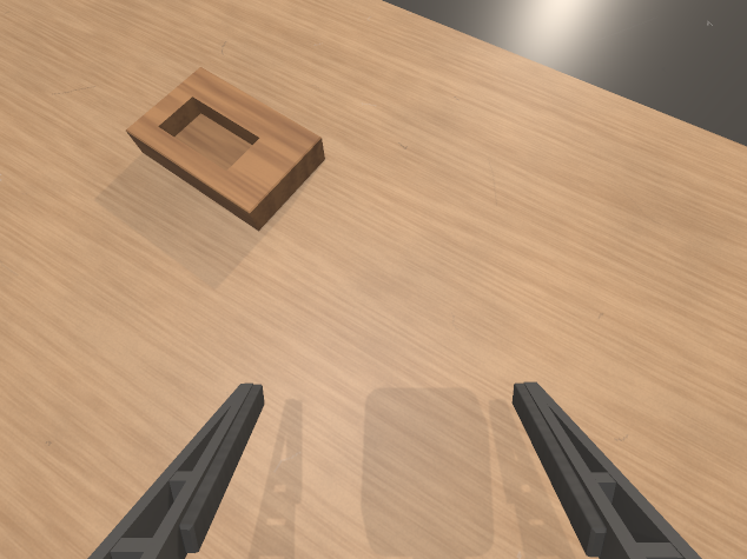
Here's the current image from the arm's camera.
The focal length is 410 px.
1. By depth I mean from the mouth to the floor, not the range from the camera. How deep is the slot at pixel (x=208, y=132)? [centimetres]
roughly 0.9 centimeters
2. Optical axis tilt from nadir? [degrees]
roughly 22°
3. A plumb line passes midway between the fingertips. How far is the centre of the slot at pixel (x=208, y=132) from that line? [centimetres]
roughly 12.3 centimeters
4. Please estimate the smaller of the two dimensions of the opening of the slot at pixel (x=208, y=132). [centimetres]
roughly 1.9 centimeters
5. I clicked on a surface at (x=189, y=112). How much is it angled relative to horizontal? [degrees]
roughly 90°
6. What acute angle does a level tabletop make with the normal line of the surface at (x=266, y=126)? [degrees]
roughly 90°
